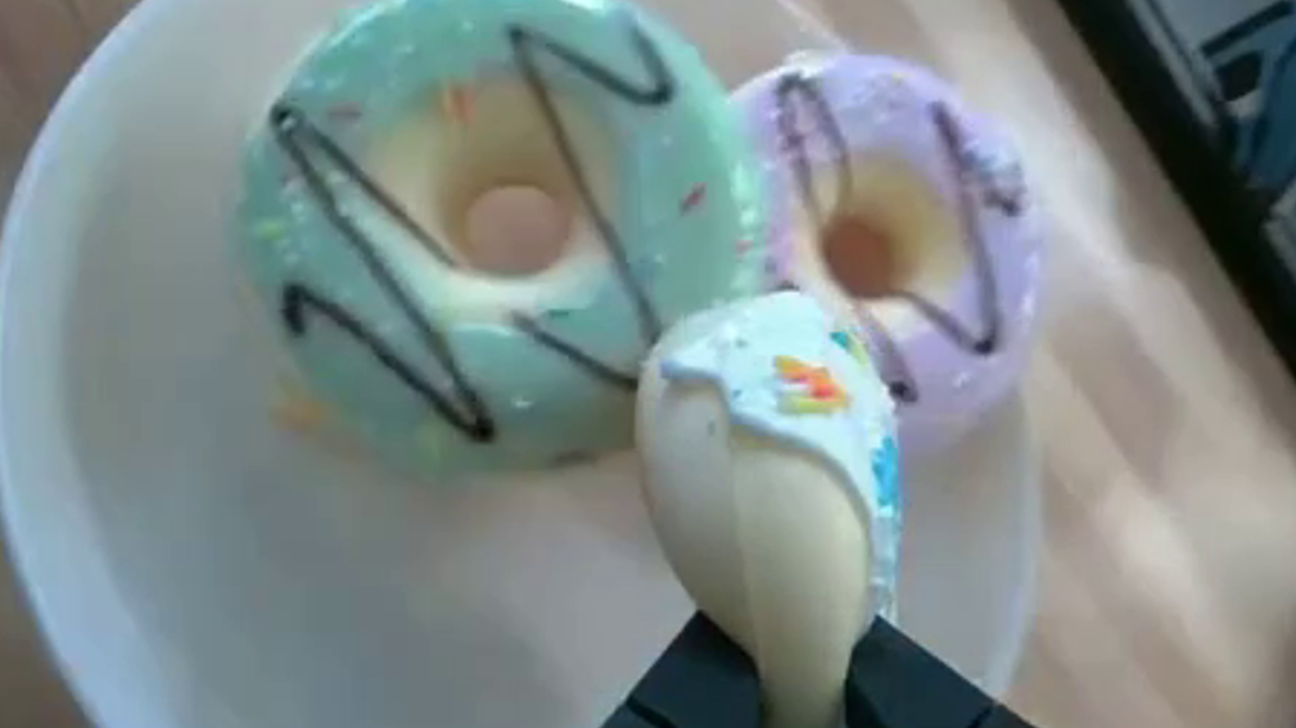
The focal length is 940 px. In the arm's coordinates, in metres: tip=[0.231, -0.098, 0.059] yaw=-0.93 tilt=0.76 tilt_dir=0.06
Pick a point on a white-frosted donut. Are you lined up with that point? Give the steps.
White-frosted donut: at (766, 475)
Going straight down, the gripper lands at: (572, 651)
Error right in the picture: about -0.015 m (measured parallel to the ground, though from here the point appears right of the landing spot)
Error up in the picture: about 0.011 m
Picture right, in the arm's axes = (cos(yaw), sin(yaw)) = (cos(-0.93), sin(-0.93)) = (0.598, -0.802)
Picture up, in the arm's axes = (-sin(yaw), cos(yaw)) = (0.802, 0.598)
Move = error right * picture right + error up * picture up = -0.015 * (0.598, -0.802) + 0.011 * (0.802, 0.598) = (0.000, 0.019) m
Target = tip + move = (0.231, -0.098) + (0.000, 0.019) = (0.231, -0.079) m
Distance to move = sqrt(0.000^2 + 0.019^2) = 0.019 m
Lined up (within 0.02 m)? 0.019 < 0.02, so yes
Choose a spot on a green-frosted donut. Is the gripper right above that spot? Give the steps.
Green-frosted donut: at (483, 229)
Going straight down, the gripper lands at: (572, 651)
Error right in the picture: about -0.029 m
Error up in the picture: about 0.063 m
Picture right, in the arm's axes = (cos(yaw), sin(yaw)) = (cos(-0.93), sin(-0.93)) = (0.598, -0.802)
Picture up, in the arm's axes = (-sin(yaw), cos(yaw)) = (0.802, 0.598)
Move = error right * picture right + error up * picture up = -0.029 * (0.598, -0.802) + 0.063 * (0.802, 0.598) = (0.033, 0.061) m
Target = tip + move = (0.231, -0.098) + (0.033, 0.061) = (0.264, -0.037) m
Distance to move = sqrt(0.033^2 + 0.061^2) = 0.069 m
Lined up (within 0.02 m)? 0.069 >= 0.02, so no
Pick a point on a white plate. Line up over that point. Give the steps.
White plate: at (137, 634)
Going straight down, the gripper lands at: (572, 651)
Error right in the picture: about -0.069 m
Error up in the picture: about 0.000 m
Picture right, in the arm's axes = (cos(yaw), sin(yaw)) = (cos(-0.93), sin(-0.93)) = (0.598, -0.802)
Picture up, in the arm's axes = (-sin(yaw), cos(yaw)) = (0.802, 0.598)
Move = error right * picture right + error up * picture up = -0.069 * (0.598, -0.802) + 0.000 * (0.802, 0.598) = (-0.041, 0.055) m
Target = tip + move = (0.231, -0.098) + (-0.041, 0.055) = (0.190, -0.043) m
Distance to move = sqrt((-0.041)^2 + 0.055^2) = 0.069 m
Already lined up (within 0.02 m)? 0.069 >= 0.02, so no
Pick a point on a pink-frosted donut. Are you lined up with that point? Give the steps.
Pink-frosted donut: at (902, 229)
Going straight down, the gripper lands at: (572, 651)
Error right in the picture: about 0.056 m
Error up in the picture: about 0.085 m
Picture right, in the arm's axes = (cos(yaw), sin(yaw)) = (cos(-0.93), sin(-0.93)) = (0.598, -0.802)
Picture up, in the arm's axes = (-sin(yaw), cos(yaw)) = (0.802, 0.598)
Move = error right * picture right + error up * picture up = 0.056 * (0.598, -0.802) + 0.085 * (0.802, 0.598) = (0.102, 0.006) m
Target = tip + move = (0.231, -0.098) + (0.102, 0.006) = (0.333, -0.092) m
Distance to move = sqrt(0.102^2 + 0.006^2) = 0.102 m
Lined up (within 0.02 m)? 0.102 >= 0.02, so no
